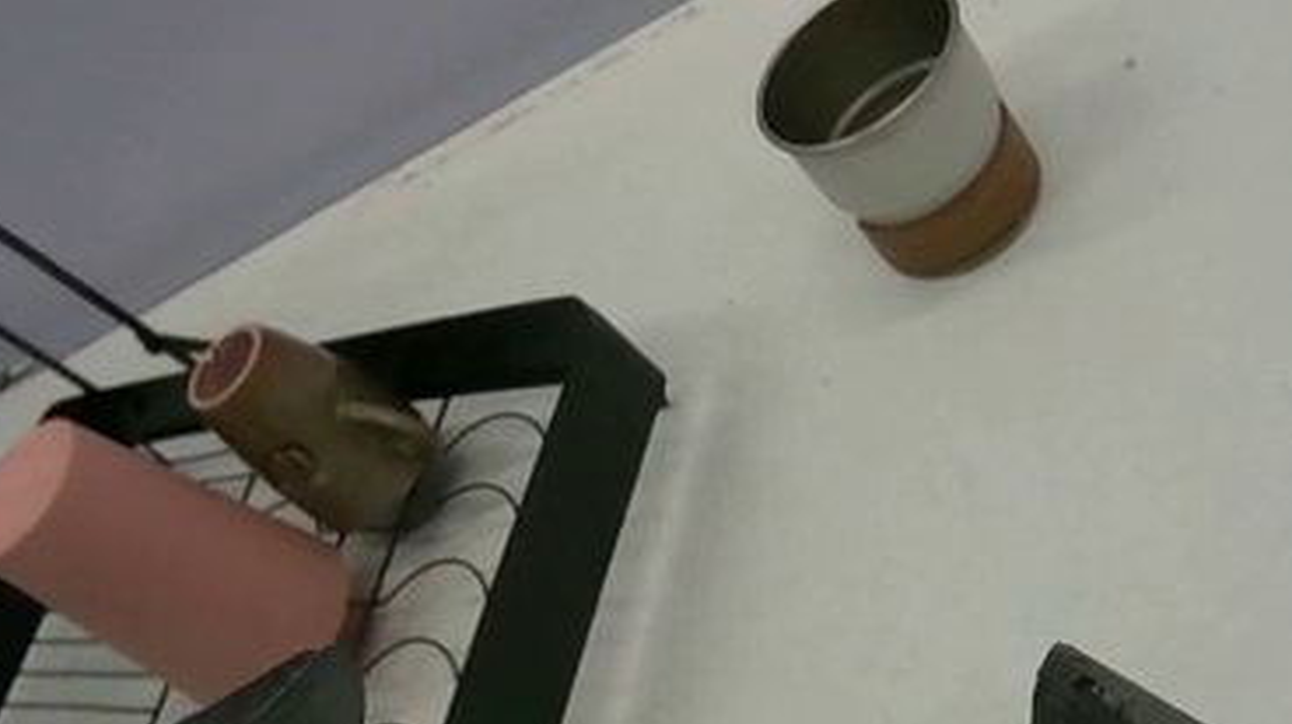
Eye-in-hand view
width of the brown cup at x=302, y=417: 57 millimeters
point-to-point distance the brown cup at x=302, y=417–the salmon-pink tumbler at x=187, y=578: 79 millimeters
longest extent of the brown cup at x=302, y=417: 101 millimeters
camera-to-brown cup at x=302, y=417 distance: 554 millimeters
